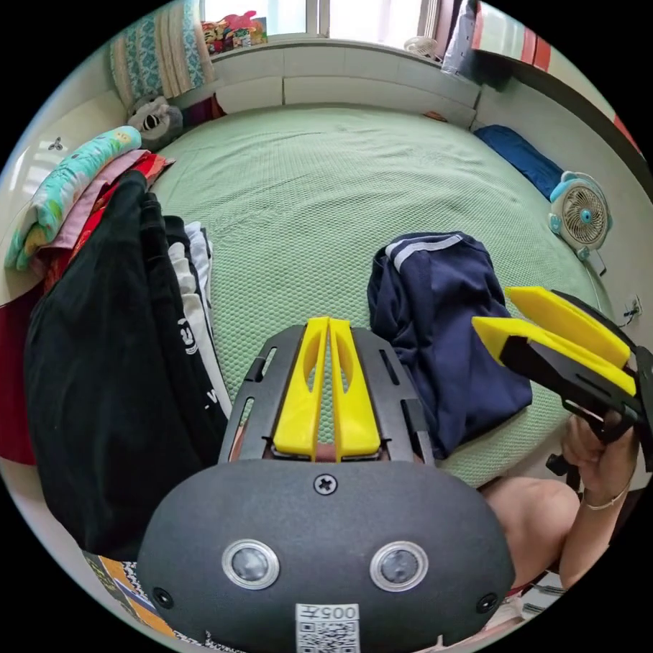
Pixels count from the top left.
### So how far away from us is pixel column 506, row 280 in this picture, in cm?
~33 centimetres.

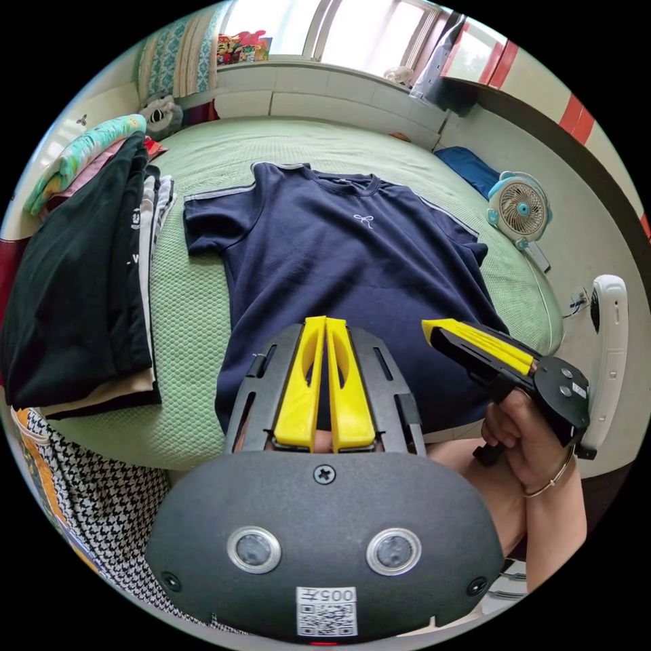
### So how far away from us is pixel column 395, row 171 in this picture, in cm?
~55 centimetres.

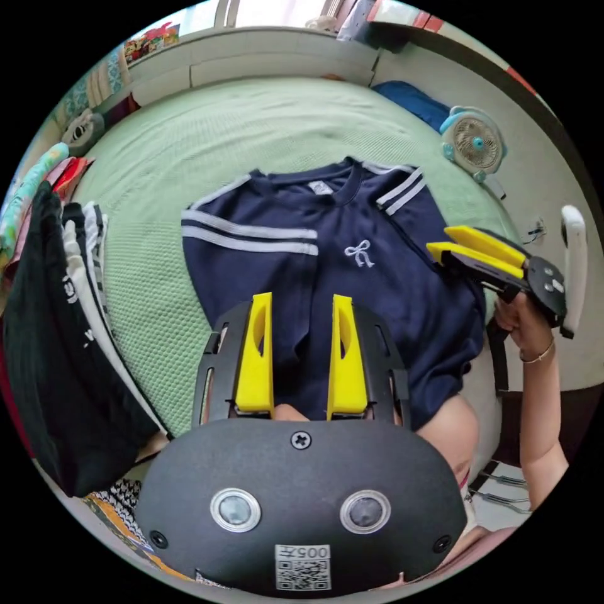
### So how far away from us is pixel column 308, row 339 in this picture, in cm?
~22 centimetres.

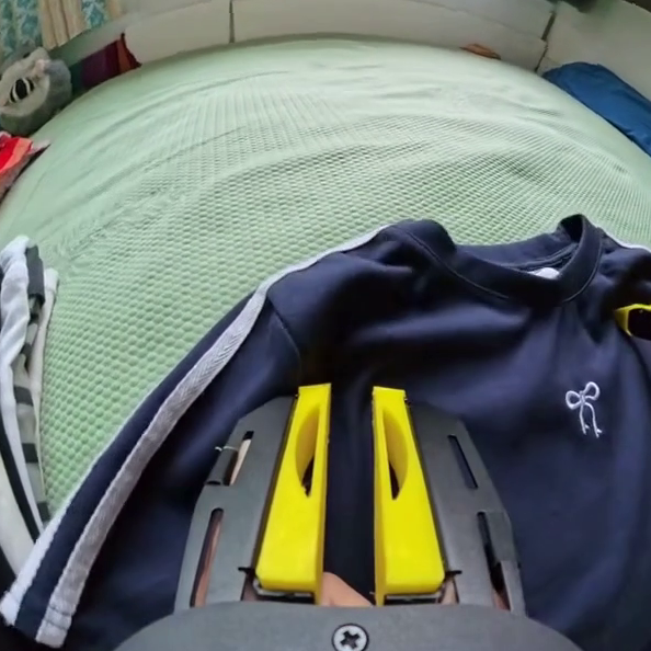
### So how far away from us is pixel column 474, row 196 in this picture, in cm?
~31 centimetres.

